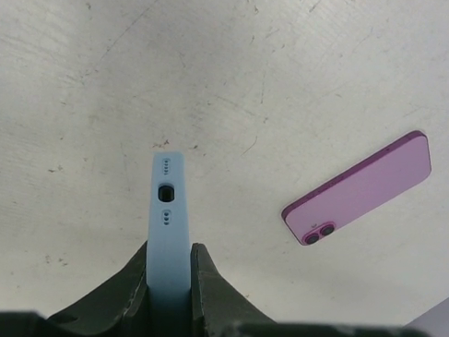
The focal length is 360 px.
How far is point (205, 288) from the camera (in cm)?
9.1
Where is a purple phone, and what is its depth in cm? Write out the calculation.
Location: (398, 166)
Opposite edges: (291, 231), (428, 149)
Apparent size = √((428 − 291)² + (231 − 149)²) = 160 px
Real size ≈ 14.7 cm
Depth = focal length × real size ÷ apparent size = 360 × 14.7 ÷ 160 = 33.1 cm
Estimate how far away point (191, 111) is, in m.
0.255
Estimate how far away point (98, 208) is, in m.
0.298
